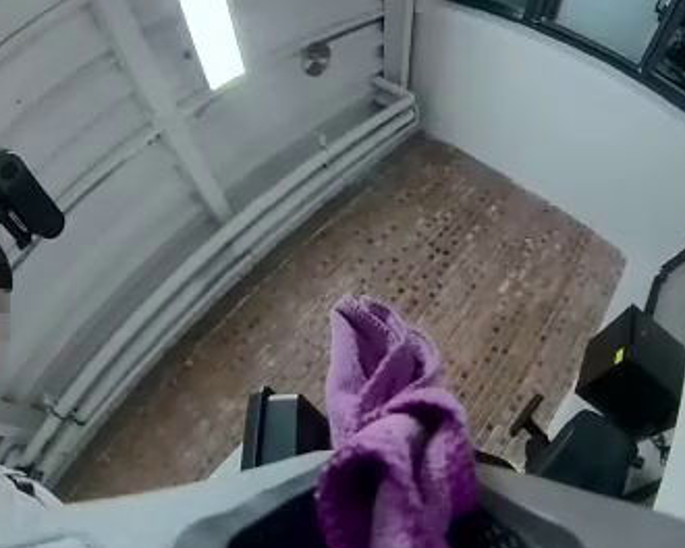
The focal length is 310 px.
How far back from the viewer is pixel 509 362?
1665mm

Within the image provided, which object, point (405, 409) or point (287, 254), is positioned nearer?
point (405, 409)

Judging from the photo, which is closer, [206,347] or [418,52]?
[206,347]

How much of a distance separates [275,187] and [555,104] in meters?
1.924

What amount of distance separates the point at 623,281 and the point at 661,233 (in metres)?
0.454

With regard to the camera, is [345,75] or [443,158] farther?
[443,158]

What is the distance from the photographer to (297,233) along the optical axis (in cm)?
231.2

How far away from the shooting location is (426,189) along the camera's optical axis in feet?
7.905

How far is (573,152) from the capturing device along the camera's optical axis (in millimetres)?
1792

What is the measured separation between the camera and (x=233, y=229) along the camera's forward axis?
1852 mm

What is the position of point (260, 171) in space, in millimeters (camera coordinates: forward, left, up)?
(2281, 608, 756)

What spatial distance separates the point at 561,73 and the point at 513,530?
237.8 centimetres

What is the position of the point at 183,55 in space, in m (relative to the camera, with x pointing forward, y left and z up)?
(1.369, 0.813, 1.095)

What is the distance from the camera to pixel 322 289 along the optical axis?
204.9 cm

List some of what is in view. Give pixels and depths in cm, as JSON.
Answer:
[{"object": "purple cloth", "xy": [397, 468], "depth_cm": 6.5}]

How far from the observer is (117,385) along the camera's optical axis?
165.3 centimetres

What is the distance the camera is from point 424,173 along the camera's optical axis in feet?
8.206

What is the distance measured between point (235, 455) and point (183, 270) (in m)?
1.093
